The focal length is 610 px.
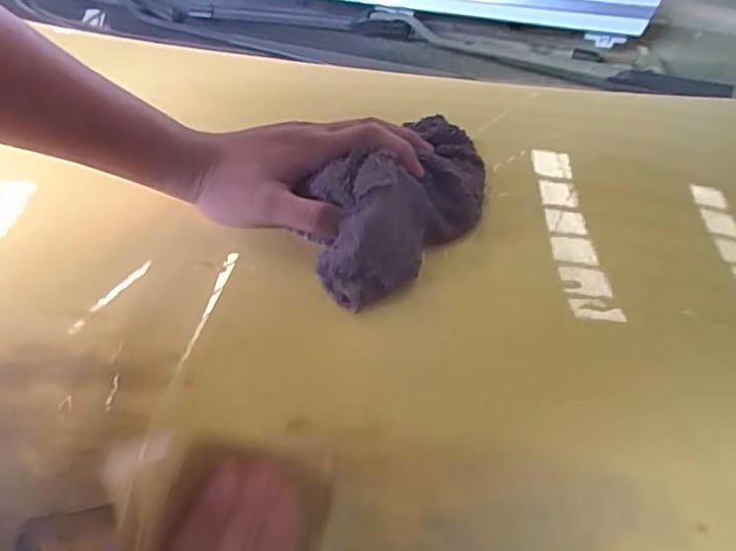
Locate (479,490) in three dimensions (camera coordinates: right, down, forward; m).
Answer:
(0.061, 0.117, 0.329)

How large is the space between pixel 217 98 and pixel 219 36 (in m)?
0.153

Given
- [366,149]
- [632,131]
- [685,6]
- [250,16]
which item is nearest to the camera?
[366,149]

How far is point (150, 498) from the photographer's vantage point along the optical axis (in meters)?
0.266

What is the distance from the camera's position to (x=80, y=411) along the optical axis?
1.141 feet

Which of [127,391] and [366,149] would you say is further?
[366,149]

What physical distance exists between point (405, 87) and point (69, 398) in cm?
41.1

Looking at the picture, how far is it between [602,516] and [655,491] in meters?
0.035

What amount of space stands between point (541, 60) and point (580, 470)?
51.8 cm

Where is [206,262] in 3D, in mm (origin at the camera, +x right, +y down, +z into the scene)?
(-107, -8, 406)

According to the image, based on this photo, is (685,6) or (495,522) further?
(685,6)

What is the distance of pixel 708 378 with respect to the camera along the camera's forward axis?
1.371 ft

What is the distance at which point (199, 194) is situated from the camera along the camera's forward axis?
416 millimetres

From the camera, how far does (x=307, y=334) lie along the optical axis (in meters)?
0.373

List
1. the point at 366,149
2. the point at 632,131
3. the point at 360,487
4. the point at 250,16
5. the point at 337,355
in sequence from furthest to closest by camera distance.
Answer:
1. the point at 250,16
2. the point at 632,131
3. the point at 366,149
4. the point at 337,355
5. the point at 360,487

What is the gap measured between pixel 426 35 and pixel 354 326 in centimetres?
46.5

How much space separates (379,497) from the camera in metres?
0.326

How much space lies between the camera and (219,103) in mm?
666

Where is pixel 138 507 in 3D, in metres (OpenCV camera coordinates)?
(-0.097, 0.098, 0.261)

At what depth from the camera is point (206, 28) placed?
784 mm

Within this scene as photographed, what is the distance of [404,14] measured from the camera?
27.76 inches

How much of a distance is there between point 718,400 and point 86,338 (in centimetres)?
41.0

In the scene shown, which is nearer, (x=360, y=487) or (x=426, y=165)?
(x=360, y=487)
